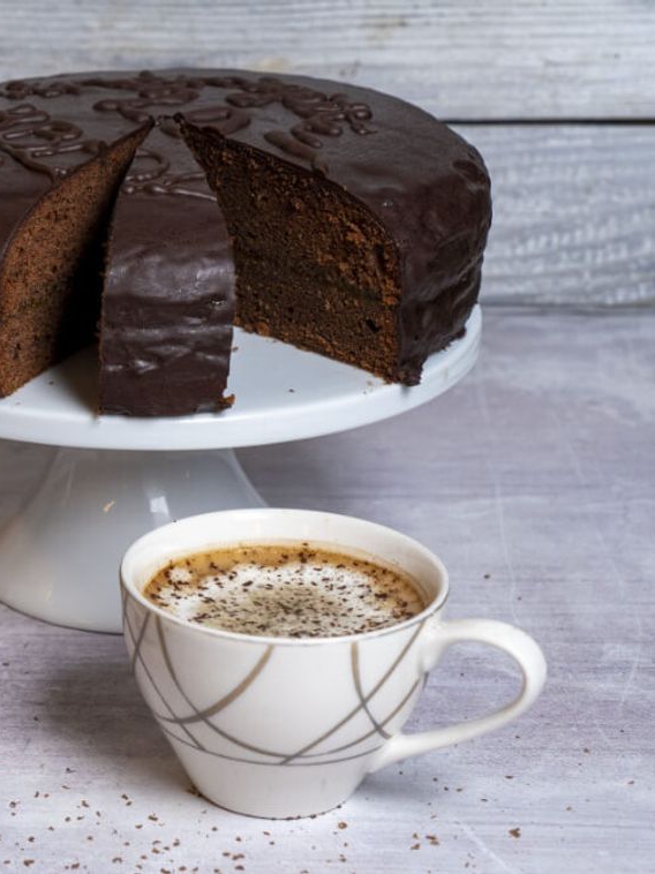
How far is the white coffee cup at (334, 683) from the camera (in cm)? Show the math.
Edges: (131, 667), (548, 667)
Physical span ≈ 13.5 cm
Span in the image = 548 - 131 = 417 px
Focal length ≈ 3760 px
Depth = focal length * physical span / span in the image = 3760 * 13.5 / 417 = 121.7 cm
